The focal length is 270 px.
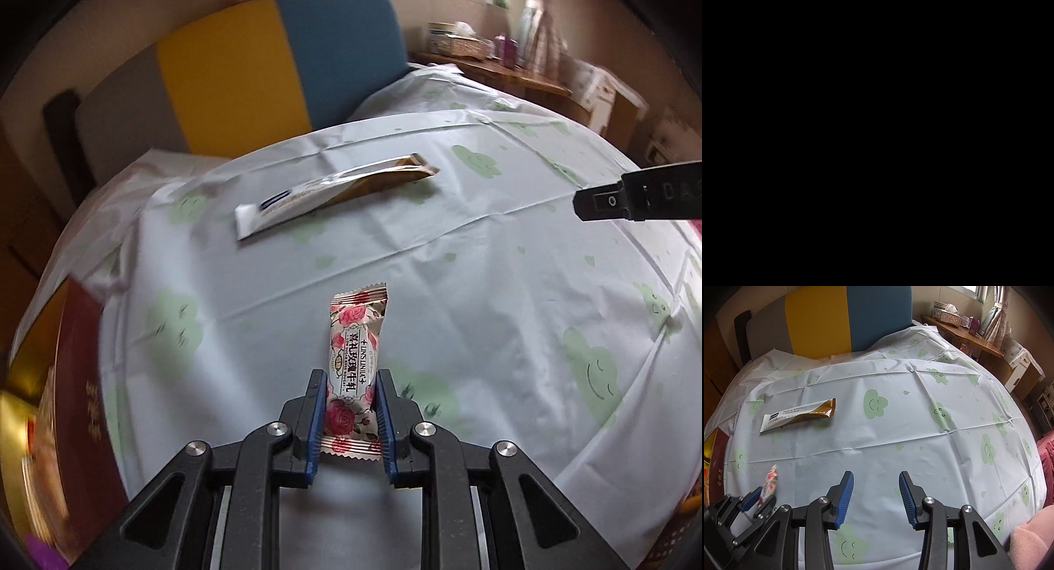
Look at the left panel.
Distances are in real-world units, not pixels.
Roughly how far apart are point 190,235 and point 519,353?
265 mm

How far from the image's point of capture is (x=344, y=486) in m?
0.102

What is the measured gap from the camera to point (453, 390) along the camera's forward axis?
0.121 m

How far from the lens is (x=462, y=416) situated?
11.3cm

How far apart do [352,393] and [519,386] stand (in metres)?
0.089

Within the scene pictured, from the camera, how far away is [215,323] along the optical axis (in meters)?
0.155

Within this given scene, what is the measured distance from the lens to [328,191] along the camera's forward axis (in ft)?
0.643

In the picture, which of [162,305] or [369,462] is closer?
[369,462]

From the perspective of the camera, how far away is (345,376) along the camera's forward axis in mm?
111

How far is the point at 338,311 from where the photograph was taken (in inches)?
5.25

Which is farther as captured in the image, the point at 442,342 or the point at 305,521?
the point at 442,342

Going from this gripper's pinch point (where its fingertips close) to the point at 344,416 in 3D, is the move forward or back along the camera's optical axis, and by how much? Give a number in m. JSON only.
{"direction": "back", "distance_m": 0.029}

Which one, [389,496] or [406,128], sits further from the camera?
[406,128]

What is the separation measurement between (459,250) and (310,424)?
146mm

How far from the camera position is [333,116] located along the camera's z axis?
0.680 meters

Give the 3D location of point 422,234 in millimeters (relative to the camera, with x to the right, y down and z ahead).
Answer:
(51, -50, 178)

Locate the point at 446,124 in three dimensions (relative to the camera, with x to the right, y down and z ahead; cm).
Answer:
(12.9, -23.9, 28.0)

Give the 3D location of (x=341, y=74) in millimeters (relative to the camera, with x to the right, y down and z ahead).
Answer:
(-22, -692, 583)

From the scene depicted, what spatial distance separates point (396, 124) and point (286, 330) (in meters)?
0.299

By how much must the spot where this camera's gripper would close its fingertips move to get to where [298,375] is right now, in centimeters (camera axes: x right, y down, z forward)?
(-2.6, 0.1, 0.4)

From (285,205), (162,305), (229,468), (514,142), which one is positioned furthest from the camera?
(514,142)

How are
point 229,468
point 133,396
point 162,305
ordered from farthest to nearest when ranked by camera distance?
point 162,305
point 133,396
point 229,468

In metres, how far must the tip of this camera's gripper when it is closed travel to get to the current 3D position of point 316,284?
0.062

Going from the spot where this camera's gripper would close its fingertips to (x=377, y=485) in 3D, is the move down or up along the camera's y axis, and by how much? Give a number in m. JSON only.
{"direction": "down", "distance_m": 0.045}

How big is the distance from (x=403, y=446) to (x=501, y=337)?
0.096 metres

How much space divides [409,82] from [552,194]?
668 millimetres

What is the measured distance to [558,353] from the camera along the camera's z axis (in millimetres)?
120
